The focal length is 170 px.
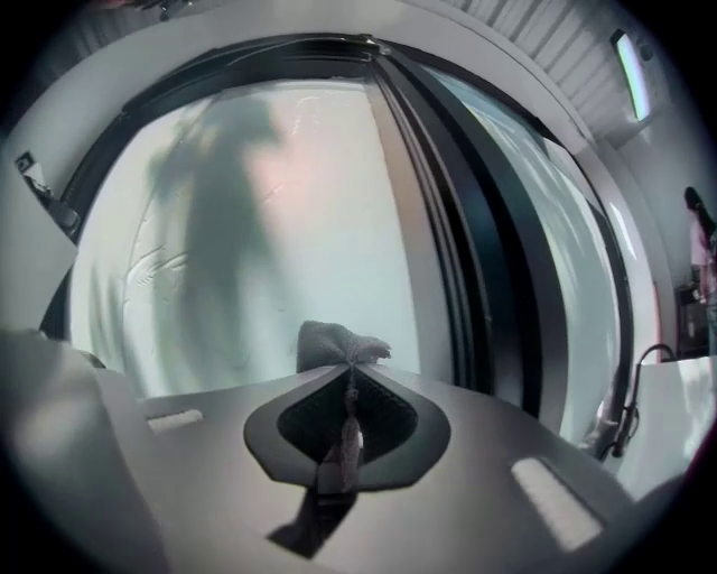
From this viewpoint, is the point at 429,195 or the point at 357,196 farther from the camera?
the point at 357,196

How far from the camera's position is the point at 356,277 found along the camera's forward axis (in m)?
0.170

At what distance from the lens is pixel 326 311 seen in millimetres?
159

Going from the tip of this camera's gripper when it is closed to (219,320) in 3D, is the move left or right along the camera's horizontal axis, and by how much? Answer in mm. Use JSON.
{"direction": "left", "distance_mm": 134}

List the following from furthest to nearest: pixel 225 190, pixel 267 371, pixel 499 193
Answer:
1. pixel 225 190
2. pixel 267 371
3. pixel 499 193

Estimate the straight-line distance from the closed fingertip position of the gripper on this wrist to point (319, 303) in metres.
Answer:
0.070

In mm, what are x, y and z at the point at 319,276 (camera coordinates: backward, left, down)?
(-165, 37, -7)

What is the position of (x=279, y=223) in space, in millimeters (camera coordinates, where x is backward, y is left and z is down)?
(-172, 85, -66)

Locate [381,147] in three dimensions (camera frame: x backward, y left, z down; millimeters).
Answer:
(-224, -39, -214)

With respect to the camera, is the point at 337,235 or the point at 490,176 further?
the point at 337,235

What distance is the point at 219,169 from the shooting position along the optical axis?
18.1 centimetres

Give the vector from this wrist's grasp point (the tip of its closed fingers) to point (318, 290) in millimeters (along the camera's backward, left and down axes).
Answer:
(-56, 30, -46)

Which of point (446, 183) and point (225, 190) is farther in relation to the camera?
point (225, 190)

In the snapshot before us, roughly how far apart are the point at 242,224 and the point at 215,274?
0.206ft

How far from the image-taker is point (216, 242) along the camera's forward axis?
0.158 m

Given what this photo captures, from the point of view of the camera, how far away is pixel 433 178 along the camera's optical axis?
0.412ft

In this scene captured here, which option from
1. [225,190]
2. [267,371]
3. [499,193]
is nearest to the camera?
[499,193]

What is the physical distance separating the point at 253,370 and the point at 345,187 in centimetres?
22.8

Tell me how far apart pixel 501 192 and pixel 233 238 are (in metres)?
0.266

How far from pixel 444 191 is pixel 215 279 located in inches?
9.17

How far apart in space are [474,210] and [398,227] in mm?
94

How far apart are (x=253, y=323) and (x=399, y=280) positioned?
0.153 metres

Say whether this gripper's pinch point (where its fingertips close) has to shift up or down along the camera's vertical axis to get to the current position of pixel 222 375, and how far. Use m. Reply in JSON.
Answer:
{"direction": "down", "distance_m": 0.039}

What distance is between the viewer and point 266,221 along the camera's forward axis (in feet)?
0.562

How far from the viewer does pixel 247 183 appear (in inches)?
7.10

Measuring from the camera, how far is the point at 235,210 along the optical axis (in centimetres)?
17.0

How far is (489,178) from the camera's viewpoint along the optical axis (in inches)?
4.28
